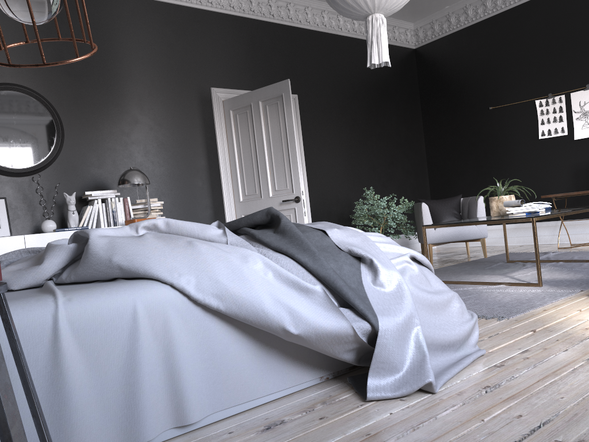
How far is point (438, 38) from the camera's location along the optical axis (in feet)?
28.1

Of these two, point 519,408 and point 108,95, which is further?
point 108,95

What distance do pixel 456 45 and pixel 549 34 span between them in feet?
4.91

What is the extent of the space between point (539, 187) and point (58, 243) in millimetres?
7048

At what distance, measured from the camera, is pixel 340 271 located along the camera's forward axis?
220 cm

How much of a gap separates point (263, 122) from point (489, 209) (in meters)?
4.13

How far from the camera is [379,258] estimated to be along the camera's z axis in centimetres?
232

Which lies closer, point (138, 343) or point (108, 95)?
point (138, 343)

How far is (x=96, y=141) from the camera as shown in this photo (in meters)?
5.53

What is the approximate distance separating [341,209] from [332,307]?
18.9ft

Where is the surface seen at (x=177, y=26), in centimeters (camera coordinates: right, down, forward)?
(-142, -248, 619)

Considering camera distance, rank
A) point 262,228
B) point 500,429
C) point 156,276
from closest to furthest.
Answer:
1. point 500,429
2. point 156,276
3. point 262,228

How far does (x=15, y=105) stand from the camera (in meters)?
5.03

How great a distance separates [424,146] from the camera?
29.5 ft

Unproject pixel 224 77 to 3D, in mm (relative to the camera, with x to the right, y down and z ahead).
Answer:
(-905, -1968, 6553)

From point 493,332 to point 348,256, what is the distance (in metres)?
1.10

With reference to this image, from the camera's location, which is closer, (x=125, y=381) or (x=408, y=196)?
(x=125, y=381)

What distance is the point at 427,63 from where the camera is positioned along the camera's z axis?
879 cm

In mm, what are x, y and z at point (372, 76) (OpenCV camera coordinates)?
(1264, -2502, 8272)

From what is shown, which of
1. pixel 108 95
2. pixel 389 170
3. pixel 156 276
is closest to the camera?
pixel 156 276

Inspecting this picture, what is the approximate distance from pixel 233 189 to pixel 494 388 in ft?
16.1

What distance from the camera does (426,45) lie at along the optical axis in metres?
8.78

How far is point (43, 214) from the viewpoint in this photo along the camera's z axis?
4.86 meters
